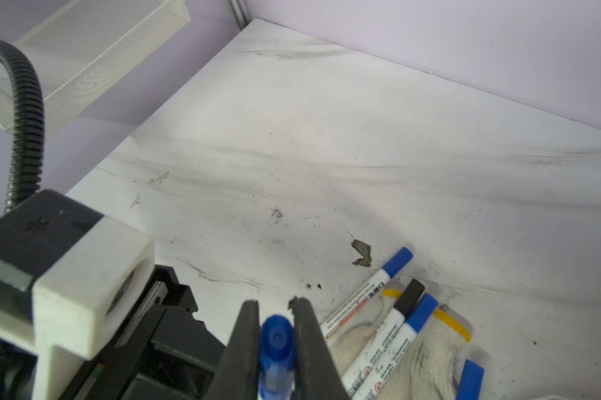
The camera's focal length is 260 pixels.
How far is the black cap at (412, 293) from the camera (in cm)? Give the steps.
Actual size ≈ 3.4 cm
Edges: (400, 312), (420, 282)
Size in the image = √((420 − 400)² + (312 − 282)²) = 36 px
Depth = focal length × actual size / size in the image = 260 × 3.4 / 36 = 24.6 cm
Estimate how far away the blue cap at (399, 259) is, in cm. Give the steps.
Actual size ≈ 3.4 cm
Edges: (386, 273), (409, 250)
Size in the image = √((409 − 386)² + (273 − 250)²) = 33 px
Depth = focal length × actual size / size in the image = 260 × 3.4 / 33 = 26.8 cm
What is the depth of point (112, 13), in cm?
47.5
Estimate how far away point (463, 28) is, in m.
0.327
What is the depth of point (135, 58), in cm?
45.1
